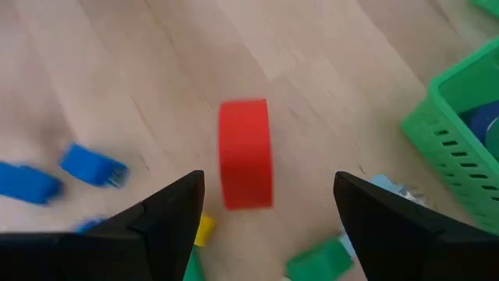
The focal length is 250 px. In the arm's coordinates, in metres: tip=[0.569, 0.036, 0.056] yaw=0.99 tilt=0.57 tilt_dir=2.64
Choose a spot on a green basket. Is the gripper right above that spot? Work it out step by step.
Green basket: at (460, 133)
Going straight down, the gripper lands at: (271, 184)
Gap right in the image ≈ 0.089 m
Gap up in the image ≈ 0.025 m
Image right, in the arm's axes = (cos(yaw), sin(yaw)) = (cos(0.99), sin(0.99)) = (0.549, 0.836)
Image up, in the arm's axes = (-sin(yaw), cos(yaw)) = (-0.836, 0.549)
Move = gap right × image right + gap up × image up = 0.089 × (0.549, 0.836) + 0.025 × (-0.836, 0.549) = (0.028, 0.088) m
Goal = tip + move = (0.569, 0.036) + (0.028, 0.088) = (0.597, 0.124) m
Distance to move = √(0.028² + 0.088²) = 0.092 m
Lined up (within 0.02 m)? 0.092 ≥ 0.02, so no
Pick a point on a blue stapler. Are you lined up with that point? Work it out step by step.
Blue stapler: at (92, 165)
Going straight down, the gripper lands at: (271, 184)
Gap right in the image ≈ -0.109 m
Gap up in the image ≈ 0.012 m
Image right, in the arm's axes = (cos(yaw), sin(yaw)) = (cos(0.99), sin(0.99)) = (0.549, 0.836)
Image up, in the arm's axes = (-sin(yaw), cos(yaw)) = (-0.836, 0.549)
Move = gap right × image right + gap up × image up = -0.109 × (0.549, 0.836) + 0.012 × (-0.836, 0.549) = (-0.070, -0.085) m
Goal = tip + move = (0.569, 0.036) + (-0.070, -0.085) = (0.499, -0.049) m
Distance to move = √((-0.070)² + (-0.085)²) = 0.110 m
Lined up (within 0.02 m)? 0.110 ≥ 0.02, so no
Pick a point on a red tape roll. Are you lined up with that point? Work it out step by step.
Red tape roll: at (245, 153)
Going straight down, the gripper lands at: (271, 184)
Gap right in the image ≈ -0.012 m
Gap up in the image ≈ 0.015 m
Image right, in the arm's axes = (cos(yaw), sin(yaw)) = (cos(0.99), sin(0.99)) = (0.549, 0.836)
Image up, in the arm's axes = (-sin(yaw), cos(yaw)) = (-0.836, 0.549)
Move = gap right × image right + gap up × image up = -0.012 × (0.549, 0.836) + 0.015 × (-0.836, 0.549) = (-0.019, -0.002) m
Goal = tip + move = (0.569, 0.036) + (-0.019, -0.002) = (0.550, 0.034) m
Distance to move = √((-0.019)² + (-0.002)²) = 0.019 m
Lined up (within 0.02 m)? 0.019 < 0.02, so yes
